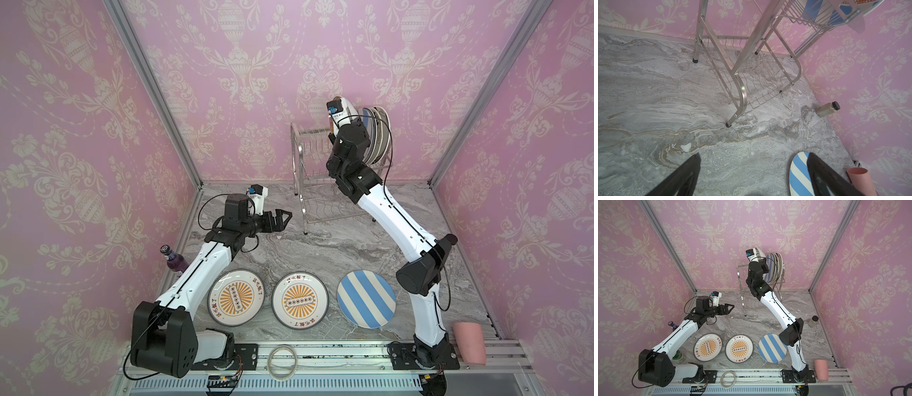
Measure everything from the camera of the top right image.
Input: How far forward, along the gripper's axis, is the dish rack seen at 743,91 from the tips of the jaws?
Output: Approximately 14.6 centimetres
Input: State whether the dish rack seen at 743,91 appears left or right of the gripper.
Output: Left
